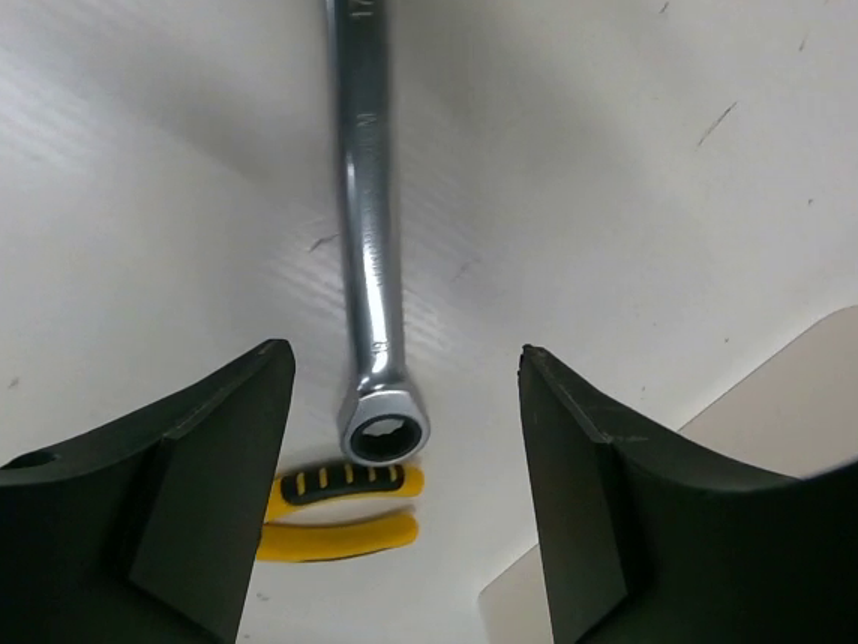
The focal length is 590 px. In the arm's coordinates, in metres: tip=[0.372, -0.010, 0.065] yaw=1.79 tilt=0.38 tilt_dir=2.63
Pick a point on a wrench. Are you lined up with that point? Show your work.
Wrench: pixel (365, 224)
Spot straight below the gripper: (368, 259)
Offset right in the picture: about 0.000 m
Offset up in the picture: about 0.012 m
Picture right, in the arm's axes = (cos(yaw), sin(yaw)) = (cos(1.79), sin(1.79)) = (-0.217, 0.976)
Picture up, in the arm's axes = (-sin(yaw), cos(yaw)) = (-0.976, -0.217)
Move = offset right * picture right + offset up * picture up = 0.000 * (-0.217, 0.976) + 0.012 * (-0.976, -0.217) = (-0.012, -0.003) m
New position = tip + move = (0.372, -0.010) + (-0.012, -0.003) = (0.360, -0.013) m
Length of the move = sqrt((-0.012)^2 + (-0.003)^2) = 0.012 m
Lined up (within 0.02 m)? 0.012 < 0.02, so yes
